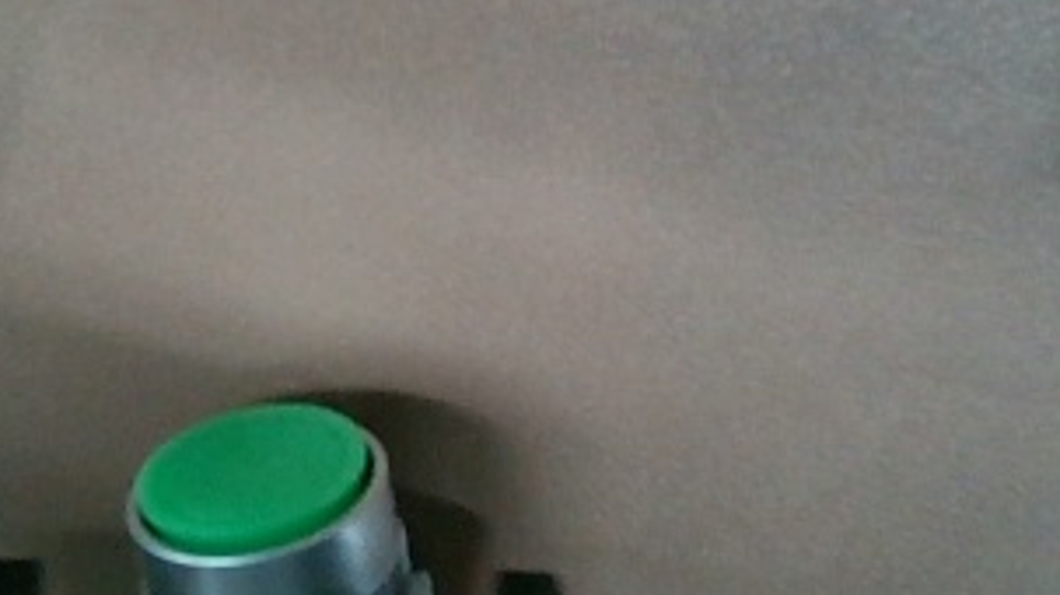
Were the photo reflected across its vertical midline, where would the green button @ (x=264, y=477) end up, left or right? Right
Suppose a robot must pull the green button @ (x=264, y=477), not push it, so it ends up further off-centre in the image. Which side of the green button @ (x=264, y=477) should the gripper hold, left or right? Left
